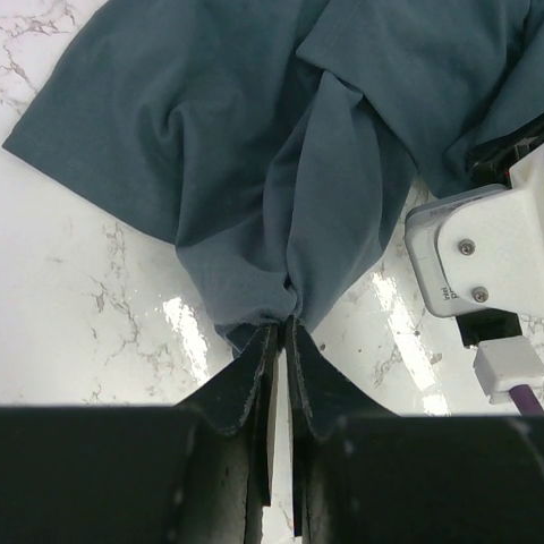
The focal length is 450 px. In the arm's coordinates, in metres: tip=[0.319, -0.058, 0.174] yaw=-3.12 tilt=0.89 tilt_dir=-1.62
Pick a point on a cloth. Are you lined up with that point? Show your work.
Cloth: at (257, 133)
Spot straight below the gripper: (262, 302)
Gap right in the picture ≈ -0.004 m
Gap up in the picture ≈ 0.111 m
Picture right, in the arm's axes = (cos(yaw), sin(yaw)) = (cos(-3.12), sin(-3.12)) = (-1.000, -0.022)
Picture up, in the arm's axes = (-sin(yaw), cos(yaw)) = (0.022, -1.000)
Move = gap right × picture right + gap up × picture up = -0.004 × (-1.000, -0.022) + 0.111 × (0.022, -1.000) = (0.006, -0.111) m
New position = tip + move = (0.319, -0.058) + (0.006, -0.111) = (0.325, -0.169) m
Distance to move = √(0.006² + (-0.111)²) = 0.111 m
Lined up (within 0.02 m)? 0.111 ≥ 0.02, so no
